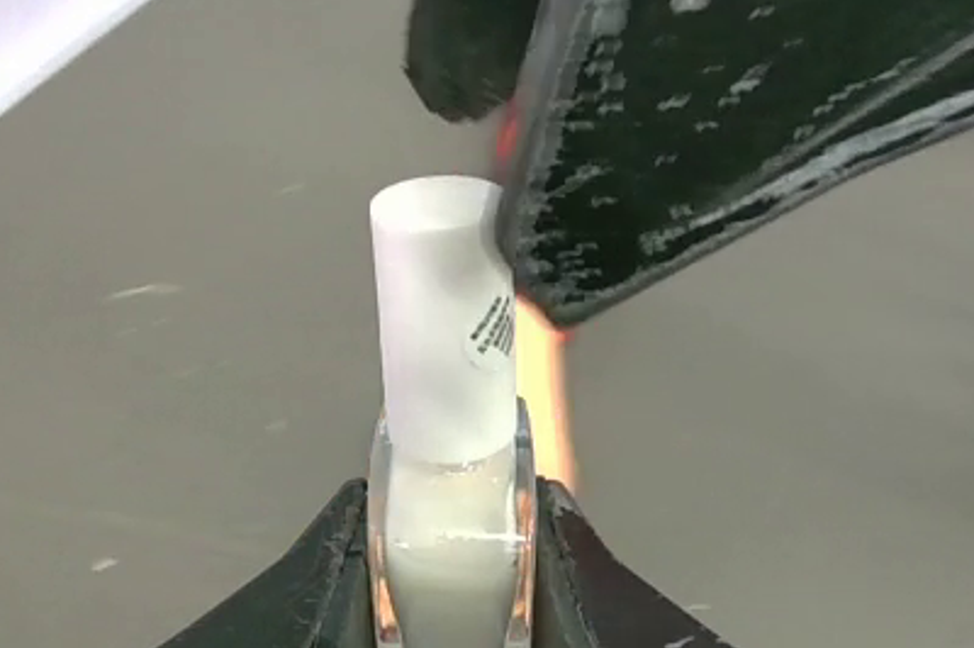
- Return the name of the smaller real object: the bottle or the white cap at (446, 288).
= white cap
- Taking the white cap at (446, 288) as the starting point, is the bottle up or down in the frame?
= down
